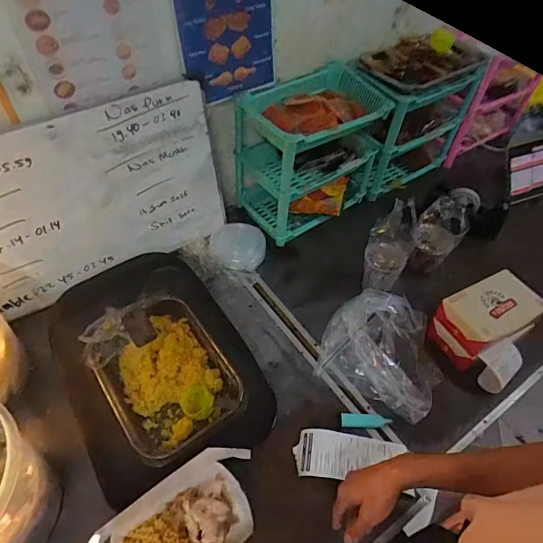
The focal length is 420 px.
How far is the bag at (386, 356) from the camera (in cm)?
84.0
